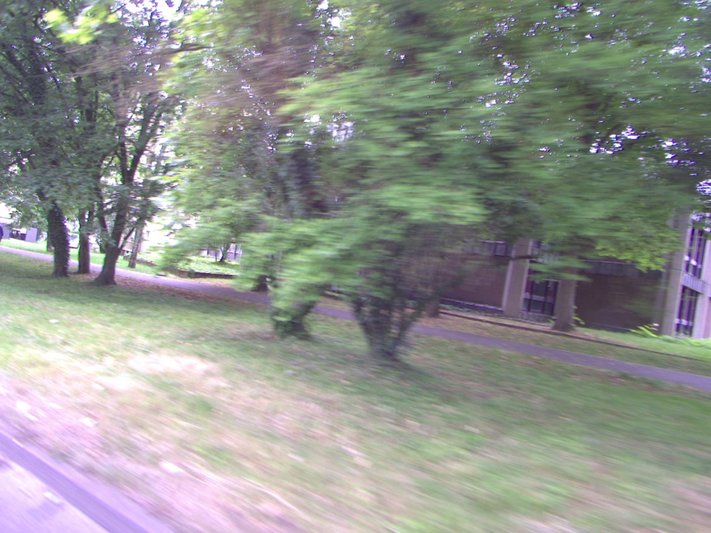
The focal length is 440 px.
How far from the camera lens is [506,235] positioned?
1280 cm

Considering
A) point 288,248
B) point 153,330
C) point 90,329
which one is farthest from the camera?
point 153,330

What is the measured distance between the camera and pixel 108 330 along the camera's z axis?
23.3ft

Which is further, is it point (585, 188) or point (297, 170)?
point (297, 170)

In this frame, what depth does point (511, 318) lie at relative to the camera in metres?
20.5

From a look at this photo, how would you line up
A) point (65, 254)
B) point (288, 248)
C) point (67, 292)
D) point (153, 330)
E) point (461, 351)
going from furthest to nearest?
point (65, 254), point (67, 292), point (461, 351), point (153, 330), point (288, 248)

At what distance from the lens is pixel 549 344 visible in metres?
14.2

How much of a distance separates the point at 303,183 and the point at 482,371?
4942 mm

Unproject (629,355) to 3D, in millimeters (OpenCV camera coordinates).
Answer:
(8332, 2588, 13305)

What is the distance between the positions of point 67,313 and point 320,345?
15.7ft

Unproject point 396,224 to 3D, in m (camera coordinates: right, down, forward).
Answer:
(0.45, -0.44, 4.89)

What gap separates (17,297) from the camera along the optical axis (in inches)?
357

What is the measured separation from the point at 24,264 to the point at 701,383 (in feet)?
80.9

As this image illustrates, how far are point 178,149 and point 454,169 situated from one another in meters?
5.61

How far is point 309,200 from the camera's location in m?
6.51

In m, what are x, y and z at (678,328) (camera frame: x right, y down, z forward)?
(16.81, 3.12, 22.84)

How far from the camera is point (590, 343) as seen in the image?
14.7 metres

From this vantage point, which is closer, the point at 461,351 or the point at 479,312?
the point at 461,351

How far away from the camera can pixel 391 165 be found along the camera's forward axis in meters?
3.86

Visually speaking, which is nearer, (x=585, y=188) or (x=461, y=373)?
(x=585, y=188)

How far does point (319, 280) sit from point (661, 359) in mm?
13348

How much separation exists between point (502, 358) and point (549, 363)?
1.01 m

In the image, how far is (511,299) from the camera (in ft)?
68.3
